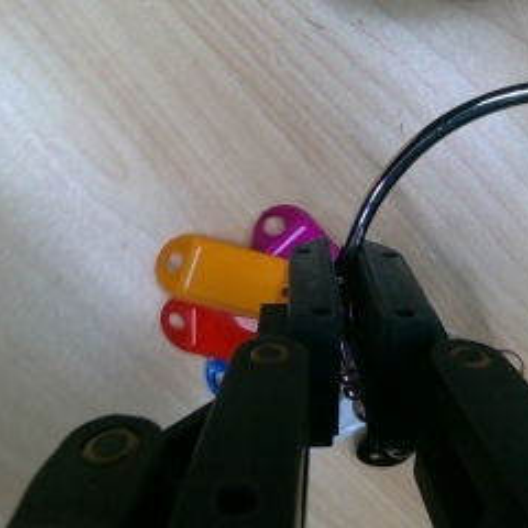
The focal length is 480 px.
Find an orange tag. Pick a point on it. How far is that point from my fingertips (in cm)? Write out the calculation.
Where the fingertips would meet: pixel (340, 291), depth: about 11.2 cm
Orange tag: pixel (214, 273), depth: about 15.2 cm
Ahead = object depth - fingertip depth = 15.2 - 11.2 = 4.0 cm
Right of the fingertips: about -3.7 cm
Down from the fingertips: about -0.3 cm
Straight-line distance = sqrt(ahead^2 + right^2 + down^2) = sqrt(4.0^2 + (-3.7)^2 + (-0.3)^2) = 5.5 cm
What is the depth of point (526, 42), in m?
0.162
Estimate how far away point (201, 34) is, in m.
0.147
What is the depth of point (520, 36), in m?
0.161
